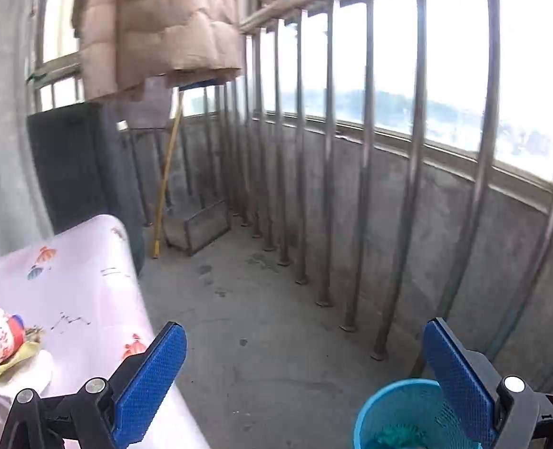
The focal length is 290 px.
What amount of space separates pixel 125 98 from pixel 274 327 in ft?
3.108

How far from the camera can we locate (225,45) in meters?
0.810

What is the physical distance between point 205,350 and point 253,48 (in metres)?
1.140

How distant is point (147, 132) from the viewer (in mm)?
1553

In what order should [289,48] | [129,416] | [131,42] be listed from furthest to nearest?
[289,48], [131,42], [129,416]

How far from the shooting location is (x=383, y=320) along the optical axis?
73.2cm

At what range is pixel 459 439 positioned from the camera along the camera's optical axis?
363 millimetres

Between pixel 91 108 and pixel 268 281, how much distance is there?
99.2cm

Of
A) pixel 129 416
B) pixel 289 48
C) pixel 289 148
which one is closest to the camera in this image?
pixel 129 416

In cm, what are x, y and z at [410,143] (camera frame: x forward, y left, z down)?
(53.8, -27.0, -17.1)

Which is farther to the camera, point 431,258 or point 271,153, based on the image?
point 271,153

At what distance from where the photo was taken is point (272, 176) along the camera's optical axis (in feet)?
4.068

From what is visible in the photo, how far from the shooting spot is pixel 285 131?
1058mm

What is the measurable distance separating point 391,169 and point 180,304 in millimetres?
890

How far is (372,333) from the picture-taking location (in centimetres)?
86.1

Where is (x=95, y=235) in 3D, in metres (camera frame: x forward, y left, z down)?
(0.555, 0.399, 0.018)

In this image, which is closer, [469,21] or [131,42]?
[469,21]

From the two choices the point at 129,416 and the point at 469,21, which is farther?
the point at 469,21

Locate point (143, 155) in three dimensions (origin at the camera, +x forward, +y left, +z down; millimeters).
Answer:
(1596, 799, -418)

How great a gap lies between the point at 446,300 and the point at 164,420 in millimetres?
571

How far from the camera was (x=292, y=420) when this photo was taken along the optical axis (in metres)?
0.620

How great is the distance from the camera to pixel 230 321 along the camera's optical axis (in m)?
0.974

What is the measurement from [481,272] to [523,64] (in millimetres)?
484
